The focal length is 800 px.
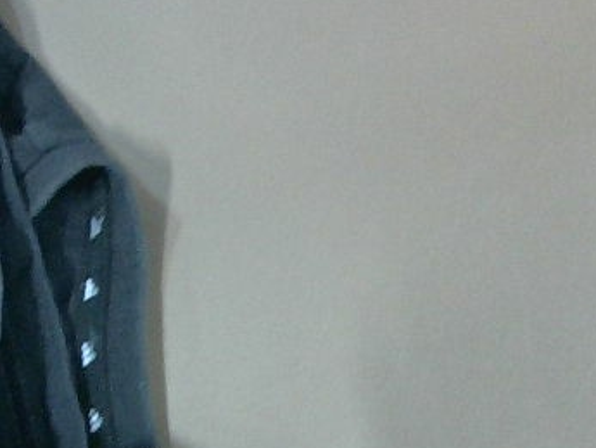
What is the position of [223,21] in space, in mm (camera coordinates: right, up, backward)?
(-27, 73, -295)

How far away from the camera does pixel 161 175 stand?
27.2cm

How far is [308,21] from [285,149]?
0.170 feet

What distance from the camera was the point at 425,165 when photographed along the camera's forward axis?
0.833ft

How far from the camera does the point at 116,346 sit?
0.246 m

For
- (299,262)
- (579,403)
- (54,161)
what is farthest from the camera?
(54,161)

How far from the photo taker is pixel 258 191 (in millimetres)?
261

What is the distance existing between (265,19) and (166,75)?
0.132ft

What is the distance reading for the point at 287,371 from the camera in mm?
233

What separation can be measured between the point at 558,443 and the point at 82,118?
193 millimetres

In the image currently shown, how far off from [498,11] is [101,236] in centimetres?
15.1

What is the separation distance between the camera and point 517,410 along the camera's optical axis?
216 mm

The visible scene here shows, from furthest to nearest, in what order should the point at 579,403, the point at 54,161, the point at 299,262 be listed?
1. the point at 54,161
2. the point at 299,262
3. the point at 579,403

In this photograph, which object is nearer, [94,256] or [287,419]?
[287,419]

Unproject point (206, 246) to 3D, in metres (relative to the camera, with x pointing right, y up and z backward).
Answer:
(-0.030, -0.007, -0.257)

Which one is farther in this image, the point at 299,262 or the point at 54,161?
the point at 54,161

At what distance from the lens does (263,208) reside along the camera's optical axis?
258 millimetres

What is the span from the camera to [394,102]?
0.266m

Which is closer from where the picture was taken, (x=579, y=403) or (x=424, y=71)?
(x=579, y=403)

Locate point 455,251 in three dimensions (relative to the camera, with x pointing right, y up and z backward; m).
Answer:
(0.046, -0.008, -0.239)

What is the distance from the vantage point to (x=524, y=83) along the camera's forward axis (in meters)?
0.260

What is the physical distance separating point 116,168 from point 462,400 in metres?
0.136

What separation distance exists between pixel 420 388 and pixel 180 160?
11.2 cm
